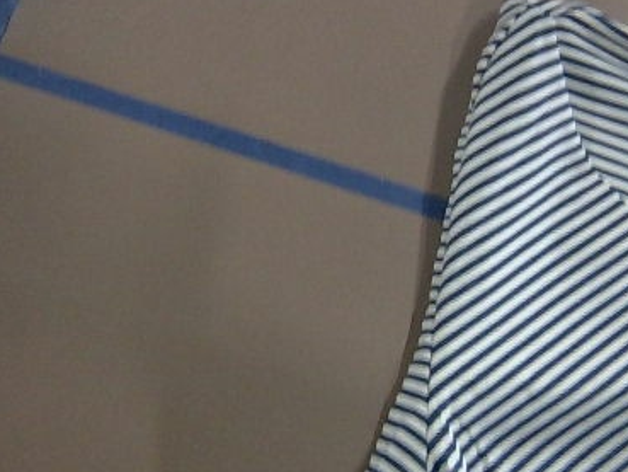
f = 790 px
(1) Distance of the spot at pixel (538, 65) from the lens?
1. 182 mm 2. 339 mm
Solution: 2
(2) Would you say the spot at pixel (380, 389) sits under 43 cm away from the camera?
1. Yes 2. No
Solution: 1
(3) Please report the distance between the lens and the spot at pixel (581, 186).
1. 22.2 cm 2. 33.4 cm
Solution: 2
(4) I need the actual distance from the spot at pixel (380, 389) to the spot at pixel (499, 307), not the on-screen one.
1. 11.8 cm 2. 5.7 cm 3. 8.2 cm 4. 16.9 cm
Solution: 2
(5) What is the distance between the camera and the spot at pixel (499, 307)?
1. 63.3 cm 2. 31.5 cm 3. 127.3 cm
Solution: 2
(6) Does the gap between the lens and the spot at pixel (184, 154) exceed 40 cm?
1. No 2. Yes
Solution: 1
